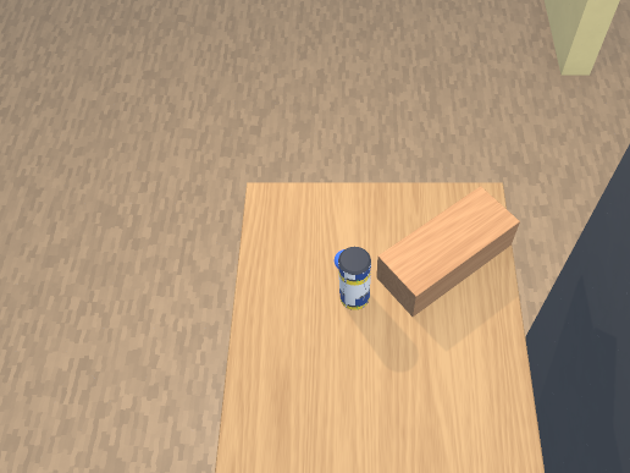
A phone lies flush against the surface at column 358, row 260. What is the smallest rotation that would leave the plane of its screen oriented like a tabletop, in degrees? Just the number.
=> 0
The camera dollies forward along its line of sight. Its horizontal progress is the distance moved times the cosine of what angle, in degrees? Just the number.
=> 57
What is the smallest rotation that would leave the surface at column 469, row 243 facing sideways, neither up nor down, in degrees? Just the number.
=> 90
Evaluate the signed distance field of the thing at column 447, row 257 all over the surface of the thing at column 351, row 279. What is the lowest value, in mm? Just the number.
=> 29
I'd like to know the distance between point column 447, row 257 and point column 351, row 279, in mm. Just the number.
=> 179
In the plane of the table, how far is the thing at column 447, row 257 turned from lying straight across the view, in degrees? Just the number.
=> 36
